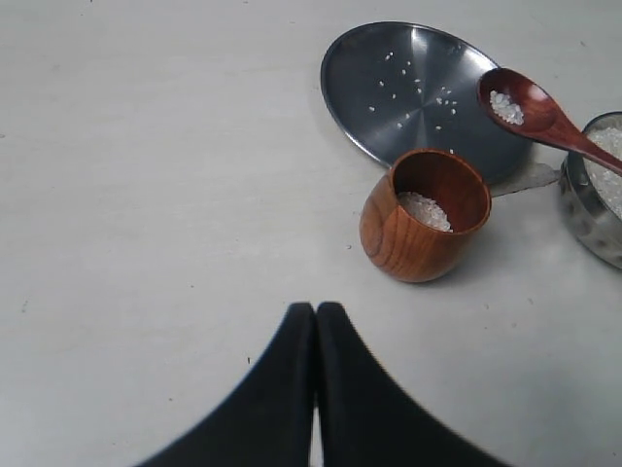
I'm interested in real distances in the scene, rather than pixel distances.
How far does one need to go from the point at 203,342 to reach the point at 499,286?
0.222 m

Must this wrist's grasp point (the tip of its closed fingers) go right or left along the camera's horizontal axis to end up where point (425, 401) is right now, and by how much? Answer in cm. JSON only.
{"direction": "right", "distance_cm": 7.2}

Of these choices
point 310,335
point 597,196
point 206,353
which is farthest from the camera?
point 597,196

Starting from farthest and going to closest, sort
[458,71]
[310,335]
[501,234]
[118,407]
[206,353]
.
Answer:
[458,71] > [501,234] > [206,353] > [118,407] > [310,335]

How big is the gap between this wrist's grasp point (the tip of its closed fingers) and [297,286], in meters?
0.214

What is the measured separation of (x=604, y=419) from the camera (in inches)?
12.78

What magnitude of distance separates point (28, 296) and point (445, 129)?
35.7cm

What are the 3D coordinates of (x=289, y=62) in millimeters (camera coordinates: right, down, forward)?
(-20, -142, 456)

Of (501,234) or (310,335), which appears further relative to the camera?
(501,234)

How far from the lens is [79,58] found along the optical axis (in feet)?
1.331

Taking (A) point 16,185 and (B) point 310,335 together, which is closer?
(B) point 310,335

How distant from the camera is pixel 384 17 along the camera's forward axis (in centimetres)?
52.6

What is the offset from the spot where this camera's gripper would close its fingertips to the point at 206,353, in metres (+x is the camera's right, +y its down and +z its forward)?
(-0.065, 0.055, 0.177)

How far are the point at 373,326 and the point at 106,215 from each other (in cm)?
20.0

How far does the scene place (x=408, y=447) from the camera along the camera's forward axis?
0.201 feet

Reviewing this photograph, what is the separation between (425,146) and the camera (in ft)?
1.404

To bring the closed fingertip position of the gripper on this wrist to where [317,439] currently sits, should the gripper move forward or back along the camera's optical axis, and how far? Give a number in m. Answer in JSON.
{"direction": "back", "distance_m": 0.018}

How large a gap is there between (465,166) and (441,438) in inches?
10.84

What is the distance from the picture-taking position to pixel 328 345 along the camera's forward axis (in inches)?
3.66

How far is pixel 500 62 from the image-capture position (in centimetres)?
52.2

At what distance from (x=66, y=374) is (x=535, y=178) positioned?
40.0 centimetres

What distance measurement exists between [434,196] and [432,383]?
0.131 metres

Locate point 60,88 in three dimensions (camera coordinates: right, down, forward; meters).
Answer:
(-0.198, -0.099, 0.385)

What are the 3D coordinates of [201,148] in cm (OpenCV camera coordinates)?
(-8.6, -5.1, 38.1)

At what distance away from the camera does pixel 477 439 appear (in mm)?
302

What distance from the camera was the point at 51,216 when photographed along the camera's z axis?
326 mm

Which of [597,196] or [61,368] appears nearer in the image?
[61,368]
